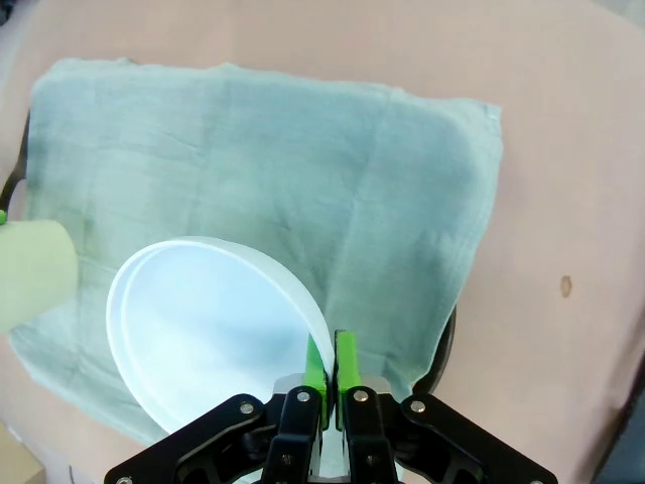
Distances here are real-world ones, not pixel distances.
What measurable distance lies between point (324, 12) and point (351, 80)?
0.199 ft

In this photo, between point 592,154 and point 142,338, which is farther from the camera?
point 592,154

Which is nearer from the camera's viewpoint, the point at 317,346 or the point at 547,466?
the point at 317,346

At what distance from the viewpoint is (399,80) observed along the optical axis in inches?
8.99

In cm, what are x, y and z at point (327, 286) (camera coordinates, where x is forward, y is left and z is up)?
(24.0, 0.0, -2.4)

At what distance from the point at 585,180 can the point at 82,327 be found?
1.427ft

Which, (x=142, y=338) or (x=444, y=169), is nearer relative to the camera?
(x=142, y=338)

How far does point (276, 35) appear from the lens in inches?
9.35

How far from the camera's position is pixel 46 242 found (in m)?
0.23

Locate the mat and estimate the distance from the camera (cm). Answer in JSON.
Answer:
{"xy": [282, 172], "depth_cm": 23.8}

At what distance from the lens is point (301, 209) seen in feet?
0.78

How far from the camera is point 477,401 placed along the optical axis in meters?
0.24

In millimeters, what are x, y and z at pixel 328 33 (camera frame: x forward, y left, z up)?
(232, 0, 155)

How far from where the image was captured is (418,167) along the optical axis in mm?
216

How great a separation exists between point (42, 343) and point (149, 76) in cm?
28.0

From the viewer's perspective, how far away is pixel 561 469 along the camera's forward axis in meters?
0.24

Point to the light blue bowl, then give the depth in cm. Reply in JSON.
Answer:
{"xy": [203, 324], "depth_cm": 16.6}

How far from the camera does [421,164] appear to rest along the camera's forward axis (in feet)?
0.70

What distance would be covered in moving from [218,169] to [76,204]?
14.9 centimetres
